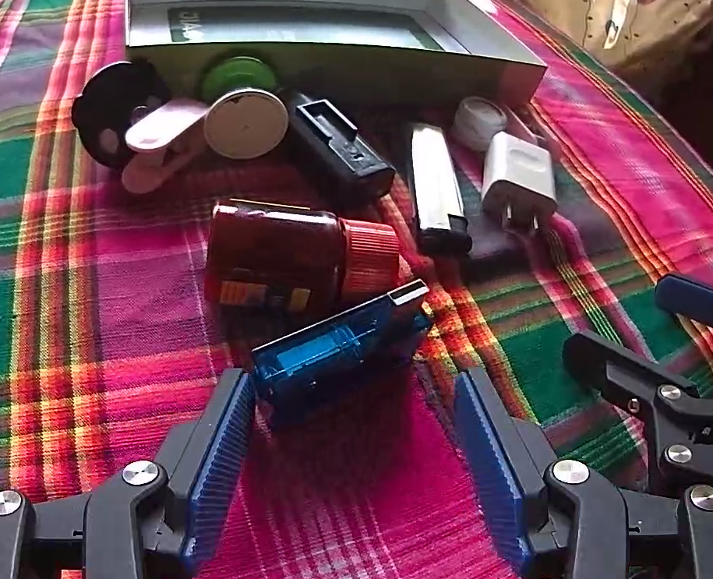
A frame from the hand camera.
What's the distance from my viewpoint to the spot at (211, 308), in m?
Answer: From where the picture was taken, the spot at (211, 308) is about 0.147 meters away.
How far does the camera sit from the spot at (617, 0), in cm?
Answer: In this image, the depth of the spot at (617, 0) is roughly 52.7 centimeters.
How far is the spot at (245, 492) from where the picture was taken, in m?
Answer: Measured from the camera, the spot at (245, 492) is 0.116 meters away.
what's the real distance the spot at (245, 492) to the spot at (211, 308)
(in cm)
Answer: In the real scene, the spot at (245, 492) and the spot at (211, 308) are separated by 5.9 centimeters, point to point.
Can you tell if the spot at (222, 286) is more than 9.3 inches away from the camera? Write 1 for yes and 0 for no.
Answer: 0
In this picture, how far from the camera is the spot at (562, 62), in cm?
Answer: The spot at (562, 62) sits 37.9 centimeters from the camera.
